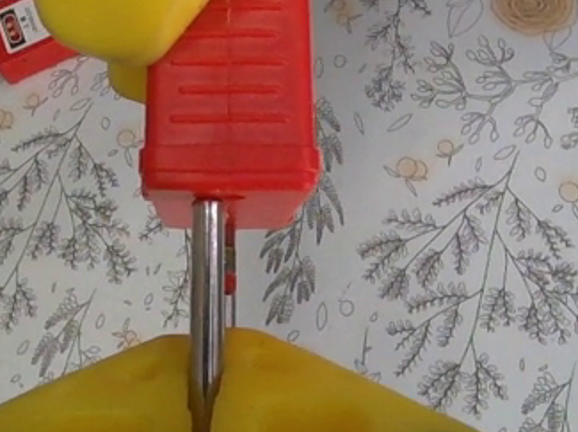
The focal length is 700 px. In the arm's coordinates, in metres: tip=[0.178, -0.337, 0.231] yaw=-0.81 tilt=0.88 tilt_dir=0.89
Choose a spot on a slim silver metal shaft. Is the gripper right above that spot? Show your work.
Slim silver metal shaft: at (207, 246)
Where the gripper would land: (277, 405)
Error right in the picture ≈ 0.004 m
Error up in the picture ≈ 0.013 m
Picture right, in the arm's axes = (cos(yaw), sin(yaw)) = (cos(-0.81), sin(-0.81)) = (0.689, -0.724)
Picture up, in the arm's axes = (-sin(yaw), cos(yaw)) = (0.724, 0.689)
Move = error right * picture right + error up * picture up = 0.004 * (0.689, -0.724) + 0.013 * (0.724, 0.689) = (0.012, 0.006) m
Goal = tip + move = (0.178, -0.337) + (0.012, 0.006) = (0.190, -0.331) m
Distance to move = sqrt(0.012^2 + 0.006^2) = 0.013 m
Lined up (within 0.02 m)? 0.013 < 0.02, so yes
